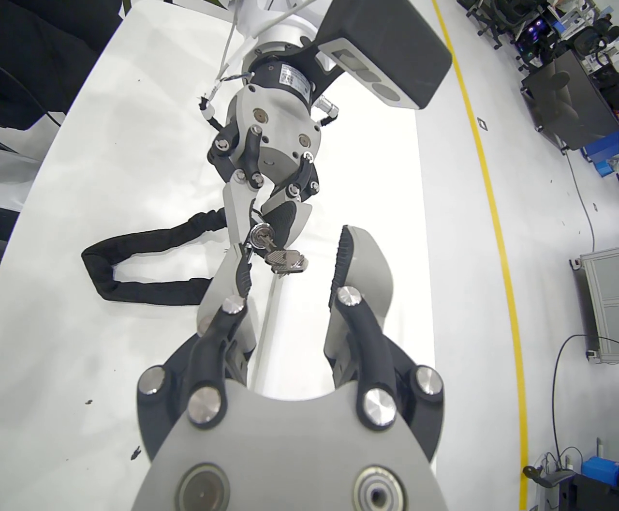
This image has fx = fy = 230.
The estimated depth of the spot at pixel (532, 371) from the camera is 139.4 cm.
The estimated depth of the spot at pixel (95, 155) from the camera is 29.6 cm.
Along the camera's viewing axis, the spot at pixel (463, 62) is 227.4 cm out.
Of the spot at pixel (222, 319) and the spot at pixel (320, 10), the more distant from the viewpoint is the spot at pixel (320, 10).
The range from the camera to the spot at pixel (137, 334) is 26.4 cm.
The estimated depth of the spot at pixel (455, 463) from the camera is 102.6 cm.
